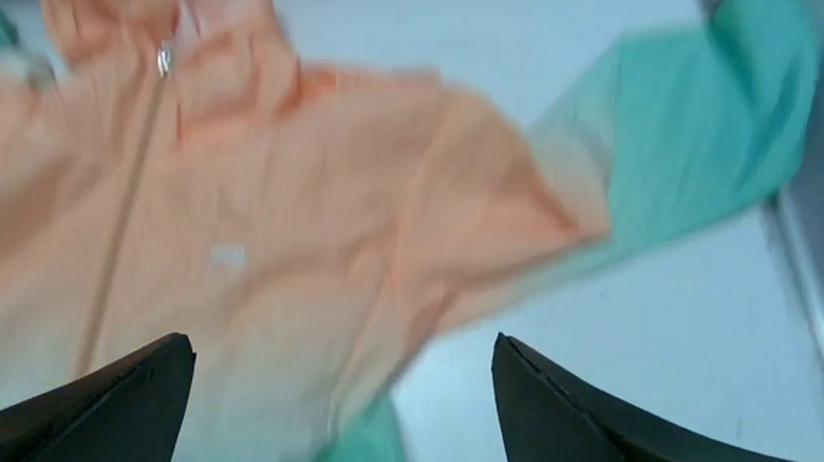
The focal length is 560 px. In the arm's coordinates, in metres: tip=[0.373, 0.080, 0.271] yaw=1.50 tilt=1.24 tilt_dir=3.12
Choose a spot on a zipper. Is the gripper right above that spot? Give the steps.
Zipper: at (165, 55)
Where the gripper would land: (397, 433)
Gap right in the picture: about -0.197 m
Gap up in the picture: about 0.318 m
Picture right, in the arm's axes = (cos(yaw), sin(yaw)) = (cos(1.50), sin(1.50)) = (0.071, 0.997)
Picture up, in the arm's axes = (-sin(yaw), cos(yaw)) = (-0.997, 0.071)
Move = gap right * picture right + gap up * picture up = -0.197 * (0.071, 0.997) + 0.318 * (-0.997, 0.071) = (-0.331, -0.174) m
Target = tip + move = (0.373, 0.080) + (-0.331, -0.174) = (0.042, -0.094) m
Distance to move = sqrt((-0.331)^2 + (-0.174)^2) = 0.374 m
Lined up (within 0.02 m)? 0.374 >= 0.02, so no
